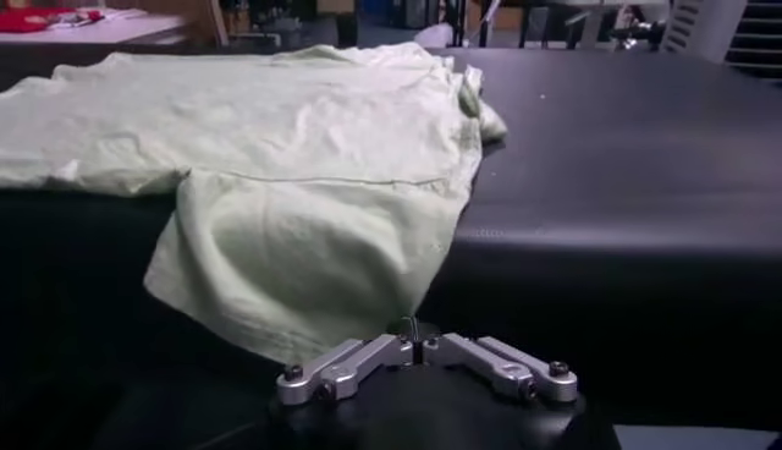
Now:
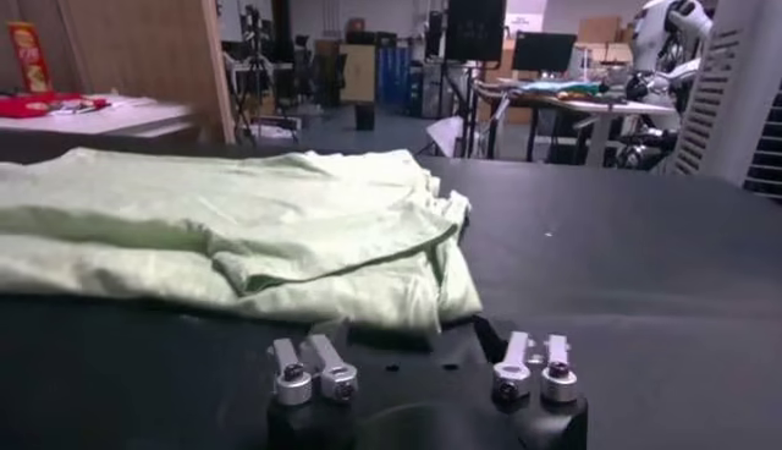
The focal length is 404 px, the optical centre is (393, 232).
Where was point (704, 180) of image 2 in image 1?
[677, 55]
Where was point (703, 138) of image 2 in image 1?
[688, 25]
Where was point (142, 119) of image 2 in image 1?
[141, 30]
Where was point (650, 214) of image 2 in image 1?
[626, 81]
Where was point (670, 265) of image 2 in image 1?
[636, 111]
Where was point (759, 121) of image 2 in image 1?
[740, 5]
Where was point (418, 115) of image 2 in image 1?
[402, 25]
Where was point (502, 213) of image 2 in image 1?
[504, 85]
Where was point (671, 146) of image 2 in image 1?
[659, 37]
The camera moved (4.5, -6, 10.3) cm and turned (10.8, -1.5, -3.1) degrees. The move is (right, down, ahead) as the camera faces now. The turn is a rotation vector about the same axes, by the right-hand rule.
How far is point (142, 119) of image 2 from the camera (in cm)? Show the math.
Match in image 1: (141, 30)
Lens distortion: small
Without the rotation = (141, 30) rotated by (-10.8, 1.5, 3.1) degrees = (181, 109)
Shift in x = 181 - 142 = 39 px
Pixels from centre = 181 - 393 = -212 px
Depth = (focal length * move right - pixels from centre * move ahead) / shift = (404 * 4.5 - (-212) * 10.3) / 39 = (1818 - (-2183.6)) / 39 = 4001.6 / 39 = 102.6 cm
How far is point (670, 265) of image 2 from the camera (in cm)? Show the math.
Match in image 1: (636, 111)
Lens distortion: small
Without the rotation = (636, 111) rotated by (-10.8, 1.5, 3.1) degrees = (646, 202)
Shift in y = 202 - 265 = -63 px
Pixels from centre = 202 - 232 = -30 px
Depth = (focal length * move down - pixels from centre * move ahead) / shift = (404 * (-6) - (-30) * 10.3) / (-63) = (-2424 - (-309)) / (-63) = -2115 / (-63) = 33.6 cm
